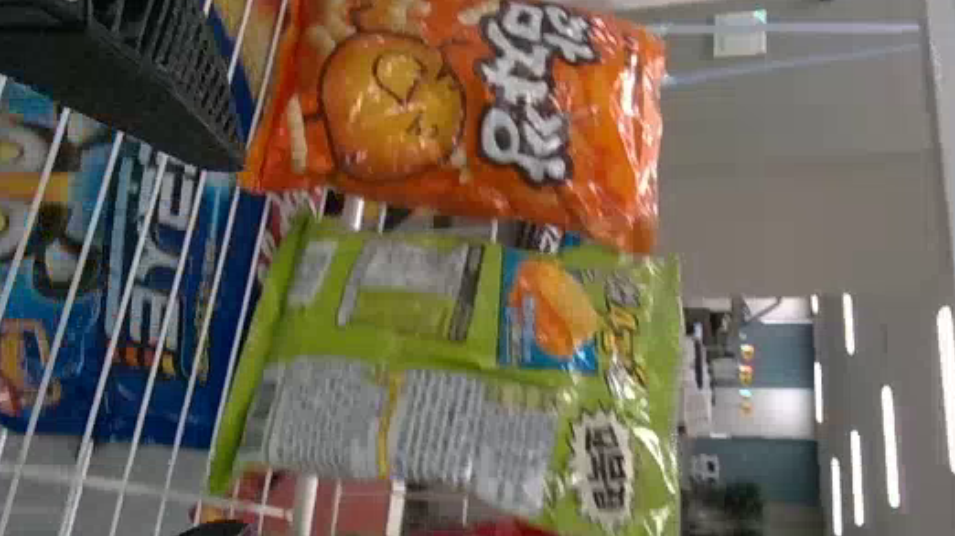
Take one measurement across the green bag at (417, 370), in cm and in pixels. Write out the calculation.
Actual size ≈ 21.6 cm
Endpoints: (247, 343), (675, 413)
Size in the image = sqrt((675 - 247)^2 + (413 - 343)^2) = 434 px
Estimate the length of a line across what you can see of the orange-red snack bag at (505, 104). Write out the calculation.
Actual size ≈ 20.9 cm
Endpoints: (278, 68), (661, 130)
Size in the image = sqrt((661 - 278)^2 + (130 - 68)^2) = 388 px
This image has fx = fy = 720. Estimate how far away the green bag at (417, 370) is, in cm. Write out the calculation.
Depth = focal length * actual size / size in the image = 720 * 21.6 / 434 = 35.8 cm
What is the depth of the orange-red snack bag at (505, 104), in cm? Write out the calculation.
Depth = focal length * actual size / size in the image = 720 * 20.9 / 388 = 38.8 cm
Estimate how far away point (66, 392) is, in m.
0.36
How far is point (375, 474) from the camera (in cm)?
31.9
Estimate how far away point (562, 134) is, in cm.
37.7
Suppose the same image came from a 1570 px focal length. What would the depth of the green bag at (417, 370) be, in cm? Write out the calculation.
Depth = focal length * actual size / size in the image = 1570 * 21.6 / 434 = 78.1 cm
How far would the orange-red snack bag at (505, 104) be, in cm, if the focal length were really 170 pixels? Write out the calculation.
Depth = focal length * actual size / size in the image = 170 * 20.9 / 388 = 9.2 cm
